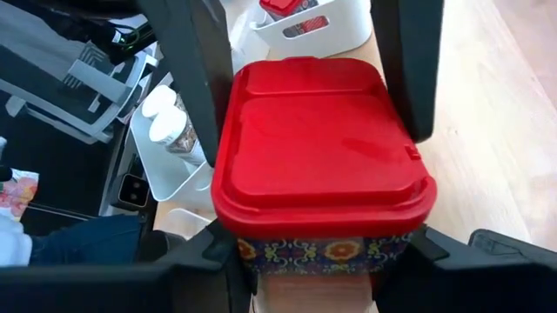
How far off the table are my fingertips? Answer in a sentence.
The drop is 17.1cm.
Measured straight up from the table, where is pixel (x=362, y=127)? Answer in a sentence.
It's 20.8cm up.
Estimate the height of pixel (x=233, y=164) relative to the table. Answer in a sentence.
Its height is 22.5cm.
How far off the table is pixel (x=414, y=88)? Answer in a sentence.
It's 20.7cm up.
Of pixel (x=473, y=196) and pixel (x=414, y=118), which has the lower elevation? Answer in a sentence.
It's pixel (x=473, y=196).
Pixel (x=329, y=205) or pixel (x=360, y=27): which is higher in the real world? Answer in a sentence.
Pixel (x=329, y=205) is higher.
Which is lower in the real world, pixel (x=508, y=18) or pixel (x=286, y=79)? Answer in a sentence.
It's pixel (x=508, y=18).
